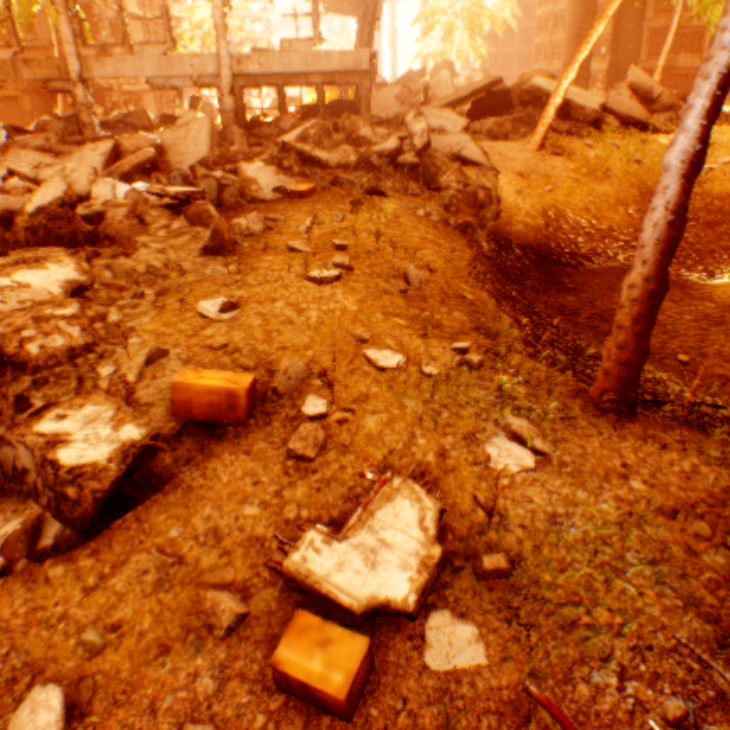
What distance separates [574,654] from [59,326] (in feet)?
20.1

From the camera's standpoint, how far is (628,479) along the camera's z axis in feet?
16.0

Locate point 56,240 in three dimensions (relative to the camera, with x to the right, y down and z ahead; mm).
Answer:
(-4913, -2038, 8590)

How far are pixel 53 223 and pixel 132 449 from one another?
5787mm

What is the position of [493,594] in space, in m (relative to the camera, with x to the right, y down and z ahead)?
(0.89, 1.55, 3.93)

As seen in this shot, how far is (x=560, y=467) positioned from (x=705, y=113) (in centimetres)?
404

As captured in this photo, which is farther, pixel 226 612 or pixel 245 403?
pixel 245 403

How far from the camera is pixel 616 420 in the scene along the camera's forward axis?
570 cm

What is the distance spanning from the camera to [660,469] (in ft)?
16.6

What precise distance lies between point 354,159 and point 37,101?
38695 millimetres

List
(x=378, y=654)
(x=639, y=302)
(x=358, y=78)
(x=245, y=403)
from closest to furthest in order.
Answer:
(x=378, y=654), (x=245, y=403), (x=639, y=302), (x=358, y=78)

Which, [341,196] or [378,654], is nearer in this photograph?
[378,654]

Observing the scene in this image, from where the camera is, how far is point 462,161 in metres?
15.3

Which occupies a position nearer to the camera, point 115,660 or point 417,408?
point 115,660

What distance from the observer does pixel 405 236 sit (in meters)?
10.6

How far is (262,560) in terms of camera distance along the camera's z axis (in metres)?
4.26

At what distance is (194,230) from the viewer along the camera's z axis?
32.5 ft

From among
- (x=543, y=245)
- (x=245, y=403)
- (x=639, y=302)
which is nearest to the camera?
(x=245, y=403)

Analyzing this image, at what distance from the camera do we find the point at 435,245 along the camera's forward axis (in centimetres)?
1053

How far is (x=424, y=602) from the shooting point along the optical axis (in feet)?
12.7

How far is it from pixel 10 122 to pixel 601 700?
48.7 meters

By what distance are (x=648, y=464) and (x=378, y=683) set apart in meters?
3.18

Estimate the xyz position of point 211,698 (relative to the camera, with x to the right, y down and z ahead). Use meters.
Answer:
(-0.91, 1.96, 3.54)
